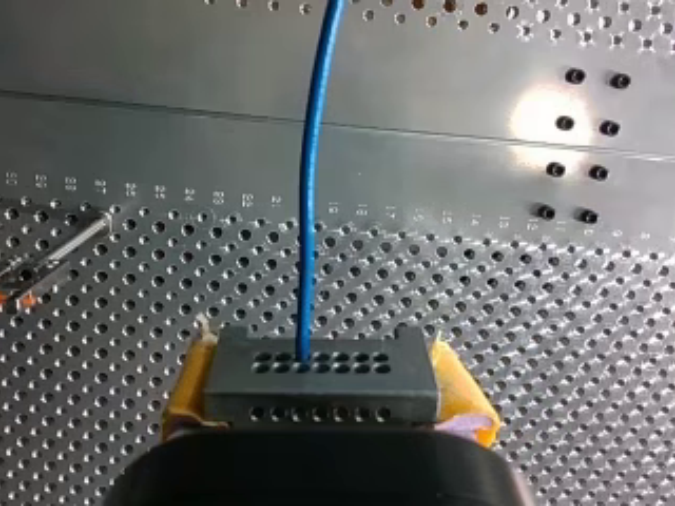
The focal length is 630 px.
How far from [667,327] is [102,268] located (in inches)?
16.28

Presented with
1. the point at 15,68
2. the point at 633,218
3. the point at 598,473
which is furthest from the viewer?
the point at 598,473

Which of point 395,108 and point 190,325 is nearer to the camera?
point 395,108

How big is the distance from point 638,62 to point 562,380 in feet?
0.755

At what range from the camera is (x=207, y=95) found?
0.417 metres

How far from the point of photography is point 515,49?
0.418m

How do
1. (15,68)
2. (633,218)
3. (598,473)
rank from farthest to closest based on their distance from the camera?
(598,473) → (633,218) → (15,68)

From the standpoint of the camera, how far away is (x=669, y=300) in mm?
472

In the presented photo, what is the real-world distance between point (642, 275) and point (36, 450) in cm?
47.2

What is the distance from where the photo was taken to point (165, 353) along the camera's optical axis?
0.465m

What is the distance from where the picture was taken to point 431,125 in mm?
429

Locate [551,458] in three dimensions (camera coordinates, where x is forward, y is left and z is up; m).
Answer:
(0.506, -0.169, -0.162)

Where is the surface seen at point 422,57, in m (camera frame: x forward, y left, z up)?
(0.417, -0.055, 0.126)

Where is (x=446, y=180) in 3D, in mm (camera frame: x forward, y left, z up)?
(440, -74, 50)

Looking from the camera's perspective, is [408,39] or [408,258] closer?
[408,39]

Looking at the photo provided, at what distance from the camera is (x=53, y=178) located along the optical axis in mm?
427

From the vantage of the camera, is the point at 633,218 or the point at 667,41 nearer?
the point at 667,41

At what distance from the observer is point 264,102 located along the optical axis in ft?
1.377

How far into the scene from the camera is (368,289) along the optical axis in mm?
461

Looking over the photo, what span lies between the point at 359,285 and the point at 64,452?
0.265 meters

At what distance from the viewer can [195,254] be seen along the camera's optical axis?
1.463ft

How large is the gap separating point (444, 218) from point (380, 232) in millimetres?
45

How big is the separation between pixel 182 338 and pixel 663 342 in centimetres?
35.7
